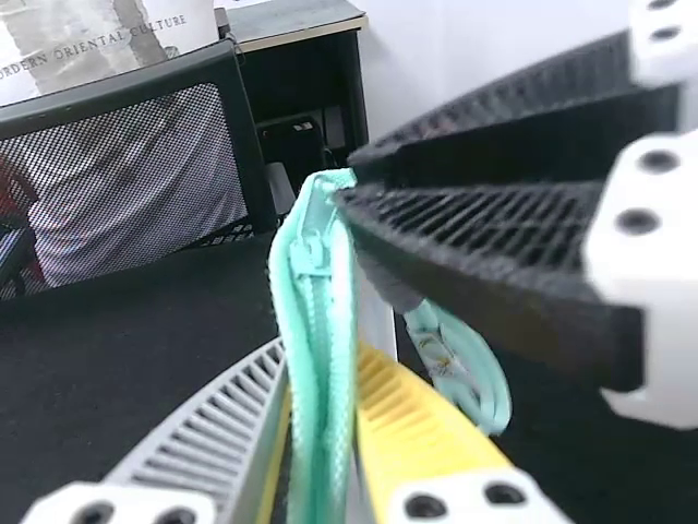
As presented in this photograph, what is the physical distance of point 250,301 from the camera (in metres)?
0.455

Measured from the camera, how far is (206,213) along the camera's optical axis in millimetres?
770

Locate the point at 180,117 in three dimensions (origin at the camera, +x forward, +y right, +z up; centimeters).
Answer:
(63.6, -20.0, 17.8)

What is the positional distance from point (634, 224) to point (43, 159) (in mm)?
699

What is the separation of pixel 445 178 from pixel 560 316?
50 mm

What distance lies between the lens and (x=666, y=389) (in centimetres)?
6.6

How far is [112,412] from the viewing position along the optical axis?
380 millimetres

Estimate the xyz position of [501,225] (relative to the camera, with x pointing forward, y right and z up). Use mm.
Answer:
(80, 26, 5)

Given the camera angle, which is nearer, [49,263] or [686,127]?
[686,127]

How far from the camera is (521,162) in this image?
9.9cm

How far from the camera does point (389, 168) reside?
0.367 ft

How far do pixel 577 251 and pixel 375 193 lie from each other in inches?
1.90

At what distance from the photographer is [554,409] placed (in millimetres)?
314

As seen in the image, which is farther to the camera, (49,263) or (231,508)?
(49,263)

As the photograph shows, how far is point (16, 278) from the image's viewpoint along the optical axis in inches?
28.37

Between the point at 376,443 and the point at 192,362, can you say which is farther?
the point at 192,362

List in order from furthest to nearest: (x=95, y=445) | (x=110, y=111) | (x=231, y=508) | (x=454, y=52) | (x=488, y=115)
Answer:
(x=454, y=52), (x=110, y=111), (x=95, y=445), (x=488, y=115), (x=231, y=508)

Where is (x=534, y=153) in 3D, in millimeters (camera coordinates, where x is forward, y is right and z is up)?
(97, 39, 20)

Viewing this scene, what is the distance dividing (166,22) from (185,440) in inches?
40.28

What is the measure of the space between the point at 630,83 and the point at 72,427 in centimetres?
41.2

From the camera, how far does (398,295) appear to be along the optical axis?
0.414 feet

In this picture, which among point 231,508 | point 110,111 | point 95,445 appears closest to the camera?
point 231,508

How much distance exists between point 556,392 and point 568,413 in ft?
0.052
